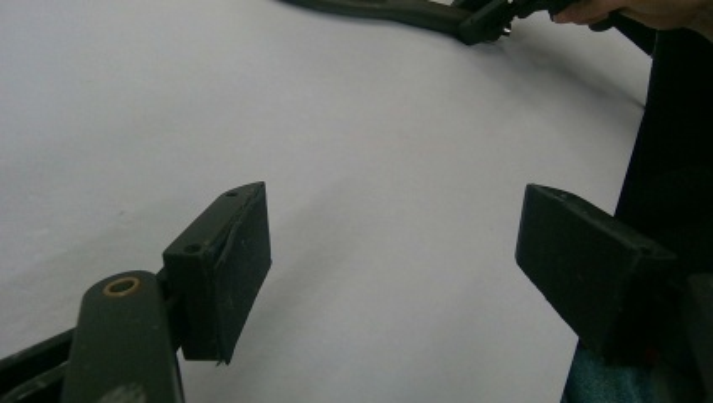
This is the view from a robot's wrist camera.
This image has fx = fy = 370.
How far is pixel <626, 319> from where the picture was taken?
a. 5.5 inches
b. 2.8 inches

b.

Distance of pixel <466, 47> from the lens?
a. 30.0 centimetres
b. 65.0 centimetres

a.

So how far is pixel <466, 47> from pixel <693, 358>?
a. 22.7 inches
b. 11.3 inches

b.

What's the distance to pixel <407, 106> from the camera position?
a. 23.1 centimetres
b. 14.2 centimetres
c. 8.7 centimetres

a.

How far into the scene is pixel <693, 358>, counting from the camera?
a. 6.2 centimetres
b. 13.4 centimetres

a.

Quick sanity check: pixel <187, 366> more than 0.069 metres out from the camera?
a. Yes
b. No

a.

